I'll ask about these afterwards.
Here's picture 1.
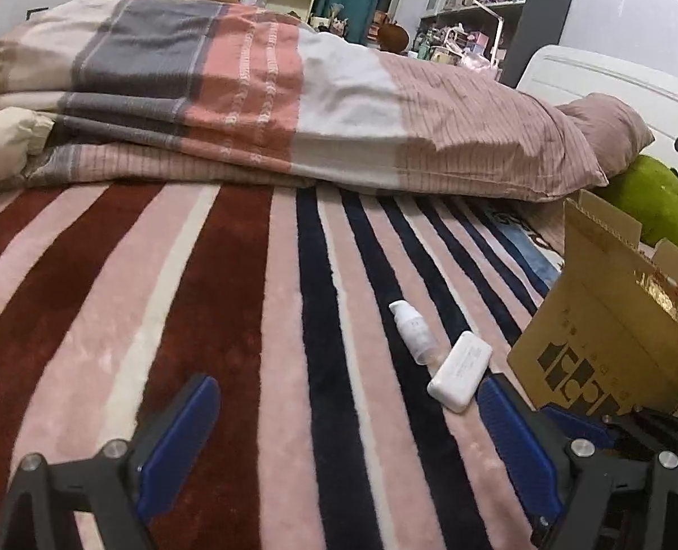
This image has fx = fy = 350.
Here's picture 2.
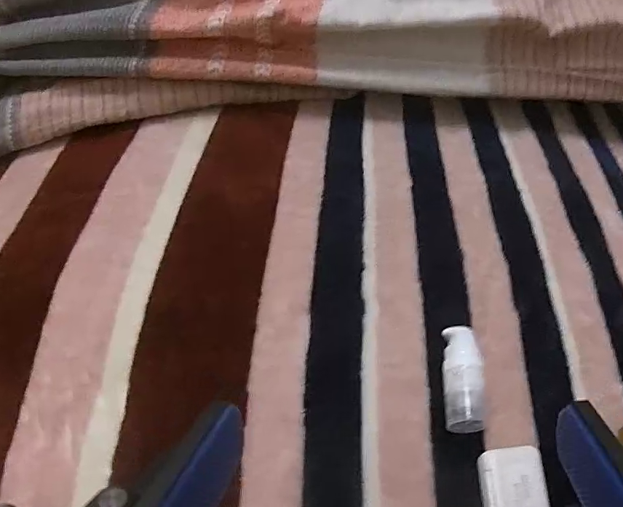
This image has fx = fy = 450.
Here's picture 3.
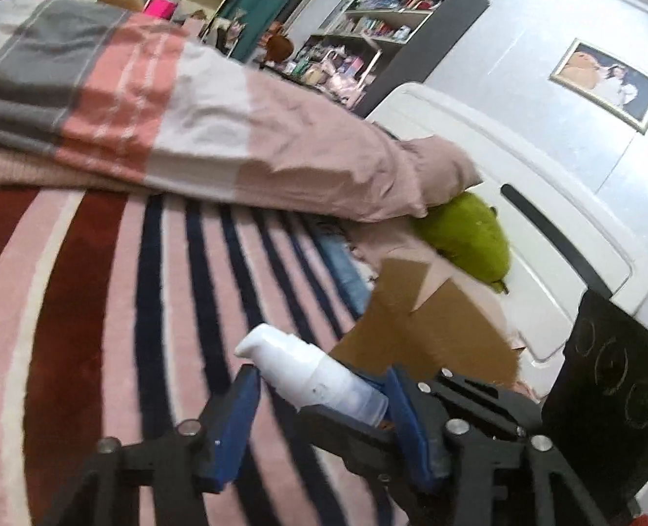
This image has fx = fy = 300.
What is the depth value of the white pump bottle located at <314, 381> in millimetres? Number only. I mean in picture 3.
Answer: 118
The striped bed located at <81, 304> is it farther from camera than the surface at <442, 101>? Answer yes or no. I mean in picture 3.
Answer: No.
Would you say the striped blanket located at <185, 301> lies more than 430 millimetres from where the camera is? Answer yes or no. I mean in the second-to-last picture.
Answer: No.
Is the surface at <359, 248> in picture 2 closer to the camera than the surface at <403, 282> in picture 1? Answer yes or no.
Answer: Yes.
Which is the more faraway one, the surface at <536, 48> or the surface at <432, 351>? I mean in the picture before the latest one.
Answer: surface at <536, 48>
